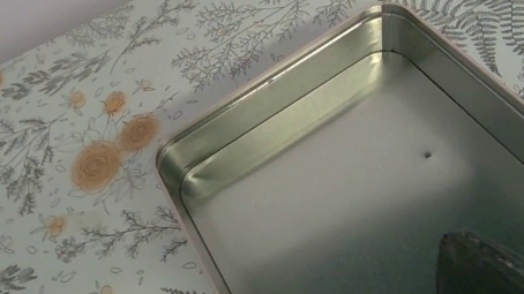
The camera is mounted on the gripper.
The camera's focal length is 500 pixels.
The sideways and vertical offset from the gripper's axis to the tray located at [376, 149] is 11.4 centimetres right and 10.1 centimetres down.
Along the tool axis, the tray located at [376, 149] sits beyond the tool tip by 19.9 centimetres.
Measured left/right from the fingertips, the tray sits 11.4 centimetres right.
